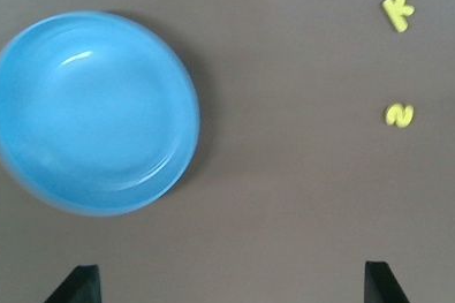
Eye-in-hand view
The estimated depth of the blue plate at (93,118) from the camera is 44 cm.
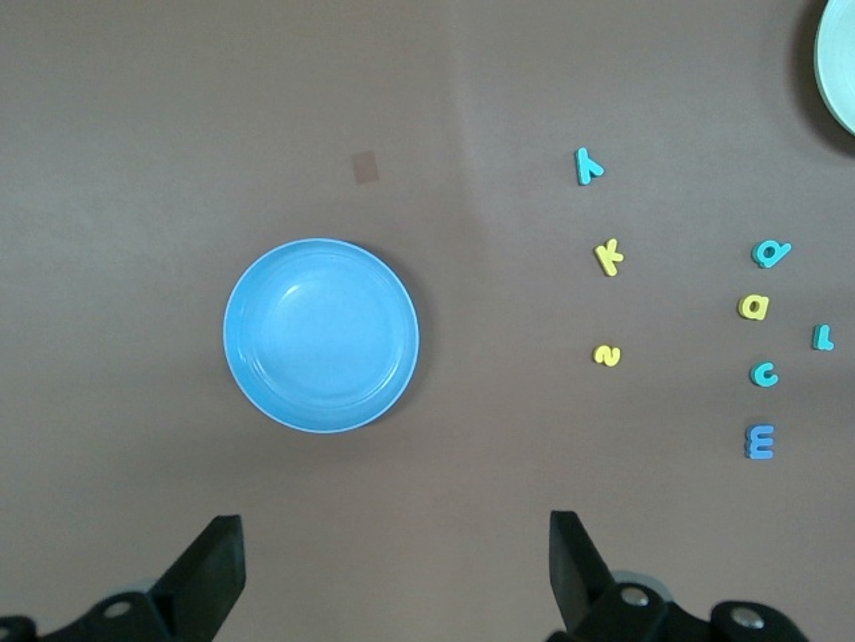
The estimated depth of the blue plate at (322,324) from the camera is 54 cm.
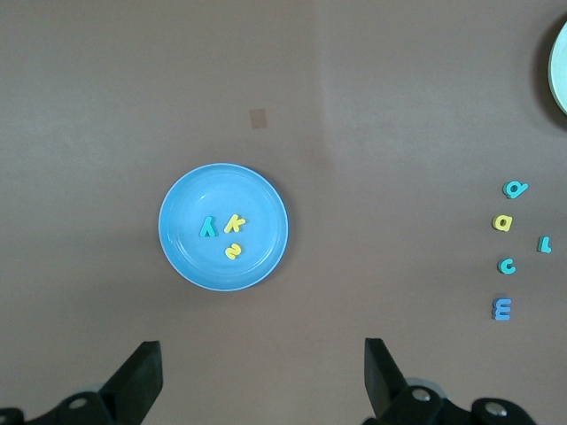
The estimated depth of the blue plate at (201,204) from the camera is 54 cm.
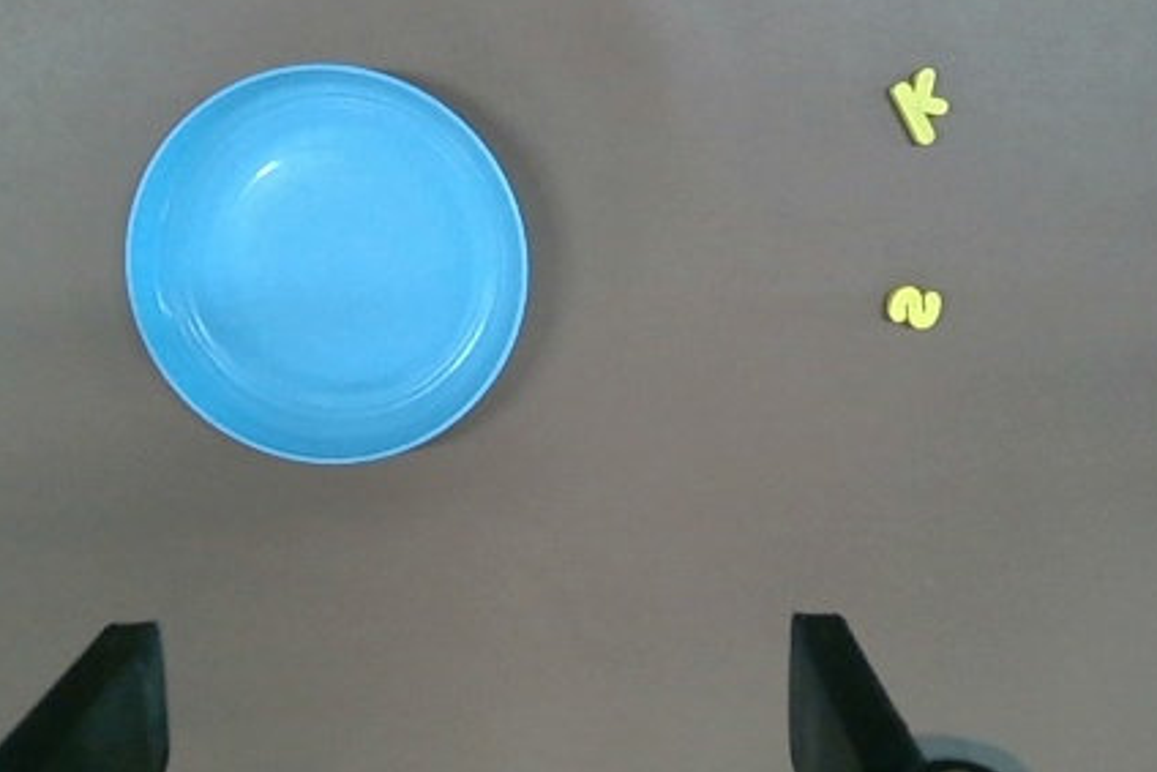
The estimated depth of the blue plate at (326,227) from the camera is 53 cm.
